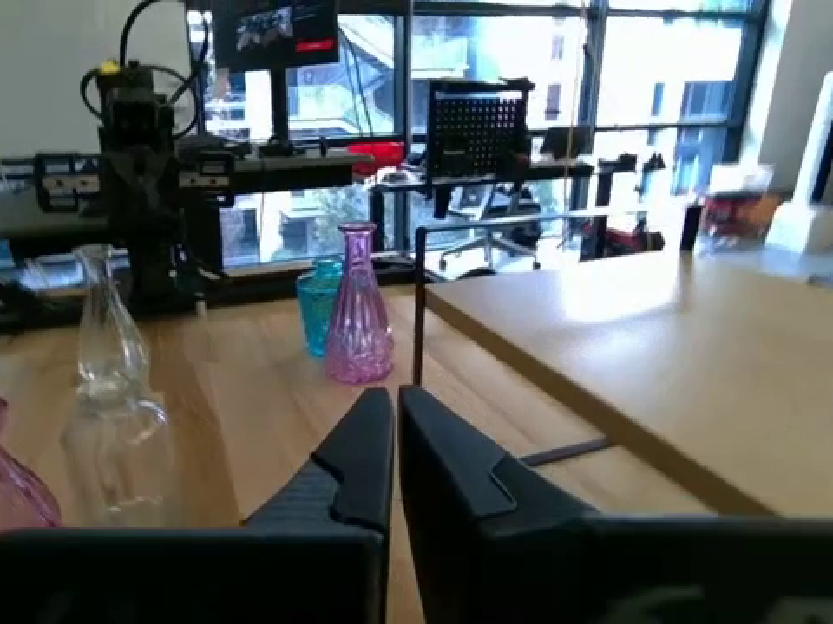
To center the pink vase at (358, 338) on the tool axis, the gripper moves 0.5 cm to the right and 15.1 cm down.
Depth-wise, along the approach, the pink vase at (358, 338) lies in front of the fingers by 38.8 cm.
